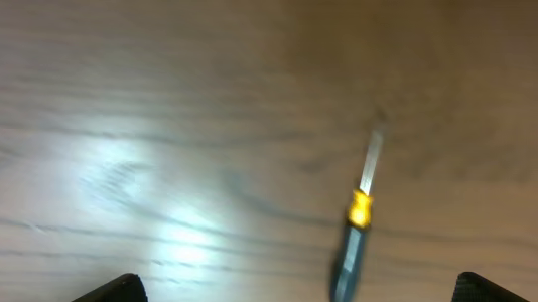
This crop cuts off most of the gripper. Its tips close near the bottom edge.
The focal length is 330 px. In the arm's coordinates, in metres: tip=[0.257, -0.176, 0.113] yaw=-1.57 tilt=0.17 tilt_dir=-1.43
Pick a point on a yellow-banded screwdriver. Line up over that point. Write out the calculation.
Yellow-banded screwdriver: at (347, 271)
Spot straight below the gripper: (261, 157)
Error right in the picture ≈ 0.058 m
Error up in the picture ≈ -0.084 m
Picture right, in the arm's axes = (cos(yaw), sin(yaw)) = (cos(-1.57), sin(-1.57)) = (0.001, -1.000)
Picture up, in the arm's axes = (-sin(yaw), cos(yaw)) = (1.000, 0.001)
Move = error right × picture right + error up × picture up = 0.058 × (0.001, -1.000) + (-0.084) × (1.000, 0.001) = (-0.084, -0.058) m
Target = tip + move = (0.257, -0.176) + (-0.084, -0.058) = (0.173, -0.234) m
Length of the move = √((-0.084)² + (-0.058)²) = 0.102 m
Lined up before the move (within 0.02 m)? 0.102 ≥ 0.02, so no
